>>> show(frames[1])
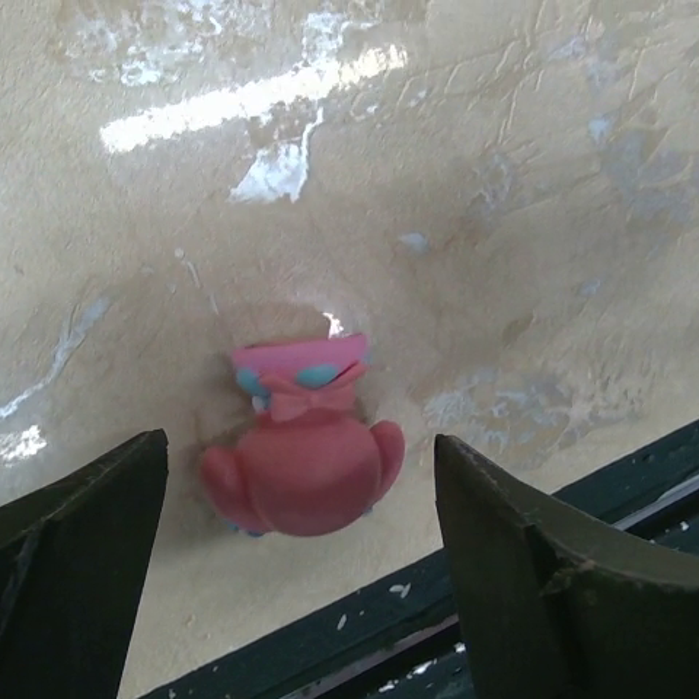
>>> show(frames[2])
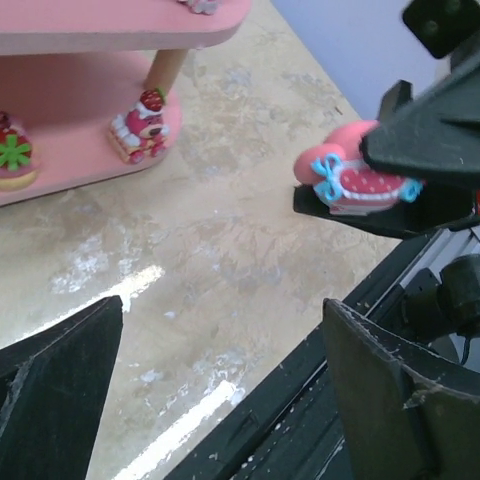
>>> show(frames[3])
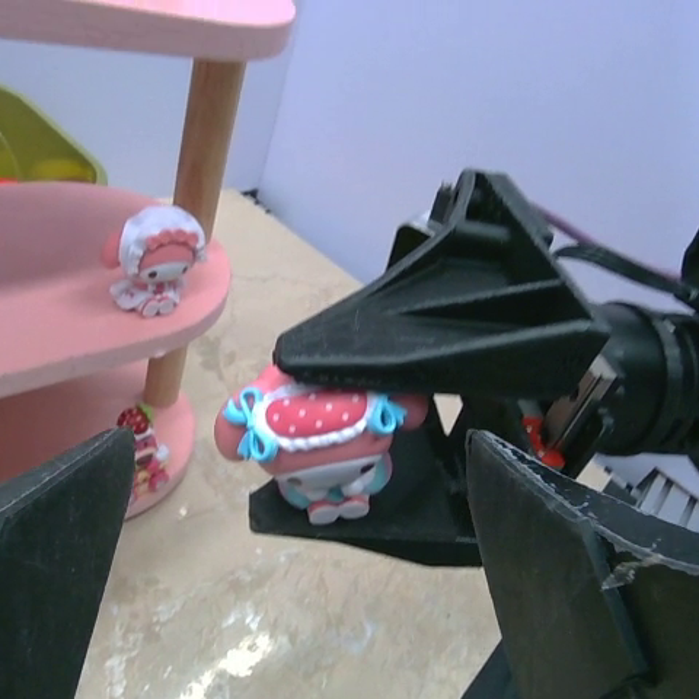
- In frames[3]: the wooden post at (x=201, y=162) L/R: left
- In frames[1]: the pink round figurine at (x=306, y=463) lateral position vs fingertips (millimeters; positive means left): -2
